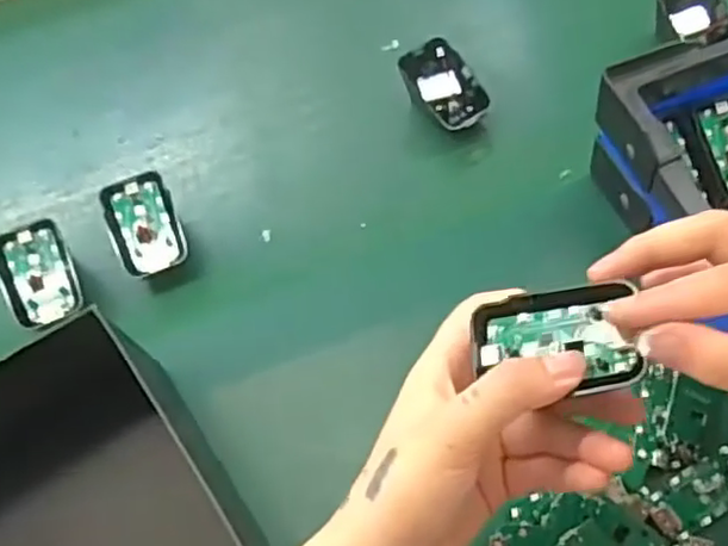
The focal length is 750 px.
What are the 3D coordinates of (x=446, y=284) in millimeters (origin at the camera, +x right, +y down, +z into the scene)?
(56, 8, 494)

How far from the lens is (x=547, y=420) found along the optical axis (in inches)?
11.93

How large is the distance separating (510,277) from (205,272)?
8.41 inches

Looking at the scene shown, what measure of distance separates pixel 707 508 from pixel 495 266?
0.195m

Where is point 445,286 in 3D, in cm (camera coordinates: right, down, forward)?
(5.6, 1.0, 49.3)

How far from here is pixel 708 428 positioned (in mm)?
408

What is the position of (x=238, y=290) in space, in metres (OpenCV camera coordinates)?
(-0.082, 0.013, 0.533)

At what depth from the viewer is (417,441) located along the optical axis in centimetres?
27.8

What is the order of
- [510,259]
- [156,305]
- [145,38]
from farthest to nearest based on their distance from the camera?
[145,38]
[156,305]
[510,259]

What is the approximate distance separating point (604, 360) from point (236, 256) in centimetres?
32.4

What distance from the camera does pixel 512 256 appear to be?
48.6cm

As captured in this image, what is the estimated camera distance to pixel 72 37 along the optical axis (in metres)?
0.694

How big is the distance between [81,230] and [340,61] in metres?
0.240

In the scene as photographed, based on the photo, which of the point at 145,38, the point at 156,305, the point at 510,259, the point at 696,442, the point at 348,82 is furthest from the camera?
the point at 145,38

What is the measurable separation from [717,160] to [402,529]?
33.0 cm

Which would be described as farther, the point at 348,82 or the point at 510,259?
the point at 348,82

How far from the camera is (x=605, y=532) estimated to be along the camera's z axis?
1.244ft

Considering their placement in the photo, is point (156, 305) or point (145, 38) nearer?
point (156, 305)

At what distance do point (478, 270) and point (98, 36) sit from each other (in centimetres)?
41.4

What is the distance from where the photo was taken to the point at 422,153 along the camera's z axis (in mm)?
560

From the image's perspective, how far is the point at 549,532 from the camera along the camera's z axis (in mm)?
393

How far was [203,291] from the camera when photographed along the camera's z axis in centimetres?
53.7
